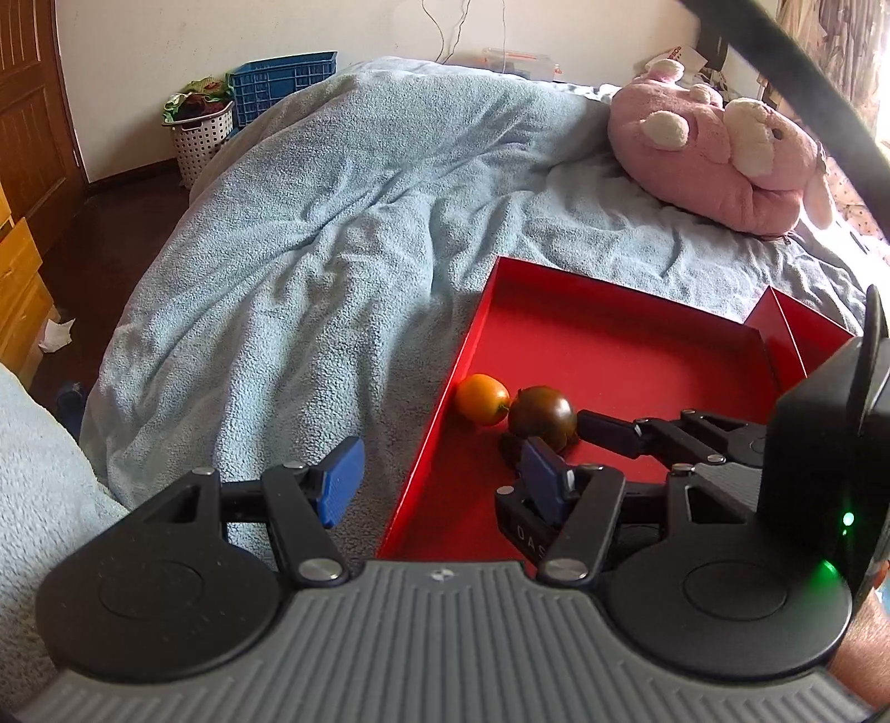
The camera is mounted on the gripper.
Query: The arm must reach the pink plush toy, starting from the orange tomato at [480, 397]; which direction across the image is that, right or left? Return JSON.
Result: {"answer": "right"}
Query: When shrinking the frame from the right edge only, which survives the crop longest, the orange tomato at [480, 397] or the pink plush toy? Return JSON.
Result: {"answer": "the orange tomato"}
Query: If the pink plush toy were picked up and set down right beside the orange tomato at [480, 397], would it have moved mostly away from the camera or toward the camera? Return JSON.
Result: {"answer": "toward the camera"}
Query: Rejecting the object shown lower in the frame, which of the pink plush toy or the orange tomato at [480, 397] would be chosen? Return JSON.
Result: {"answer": "the pink plush toy"}
Query: Using a heat-style depth colormap where near is light and far is dark, would the orange tomato at [480, 397] or the pink plush toy be the lighter patch? Answer the pink plush toy or the orange tomato at [480, 397]. Return JSON.
Result: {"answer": "the orange tomato"}
